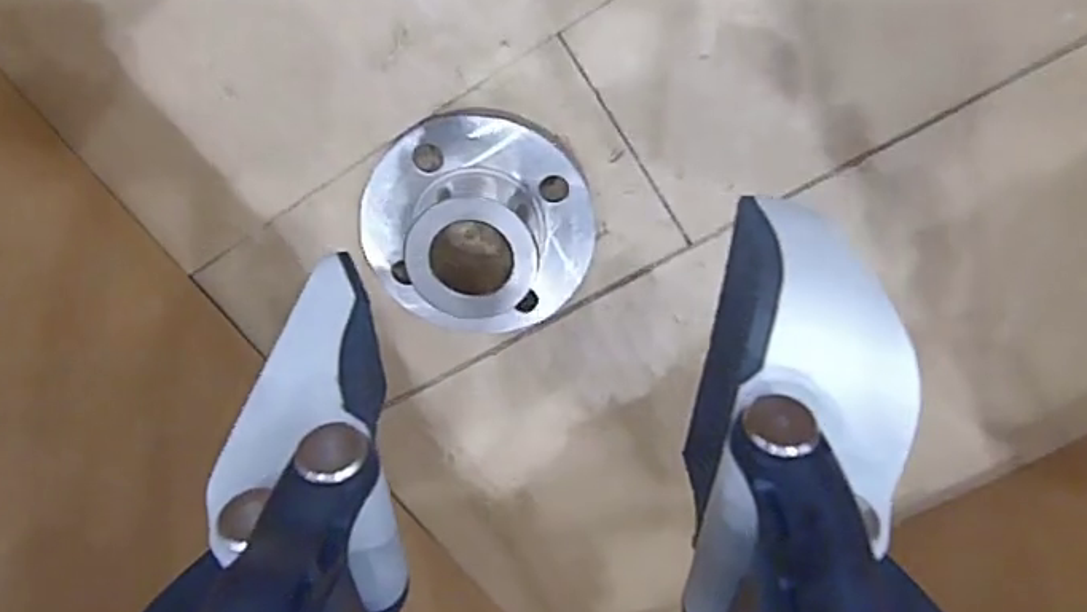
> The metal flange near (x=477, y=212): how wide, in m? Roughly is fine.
The physical width of the metal flange near (x=477, y=212) comes out to 0.06 m.
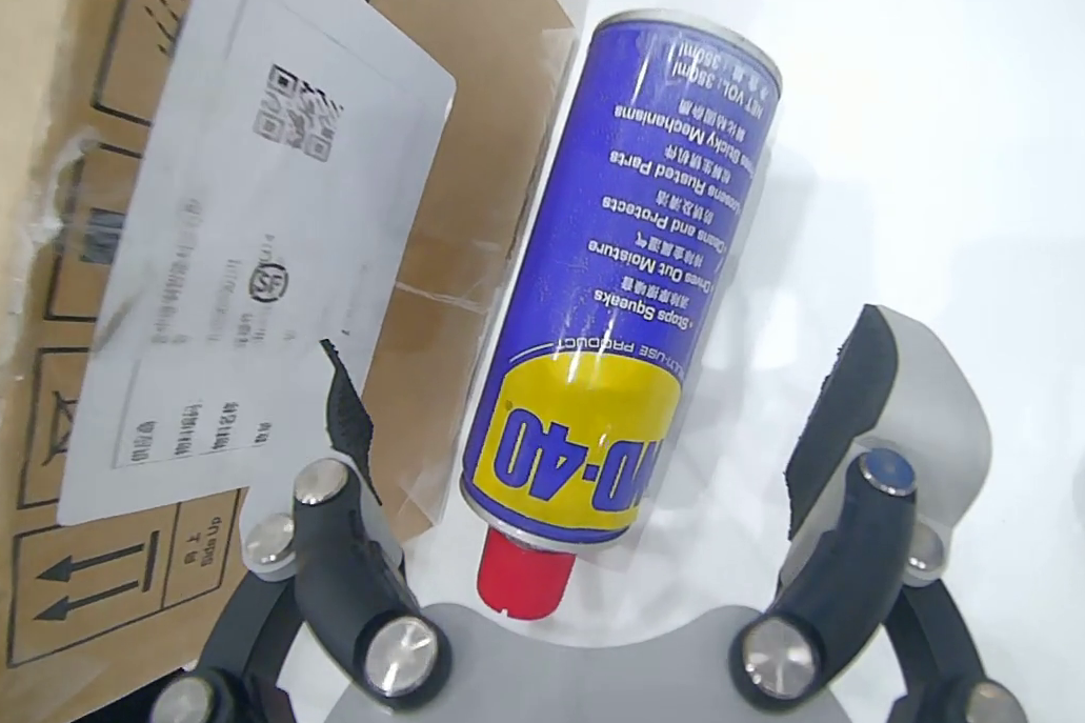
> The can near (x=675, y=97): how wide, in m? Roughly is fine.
The physical width of the can near (x=675, y=97) comes out to 0.06 m.
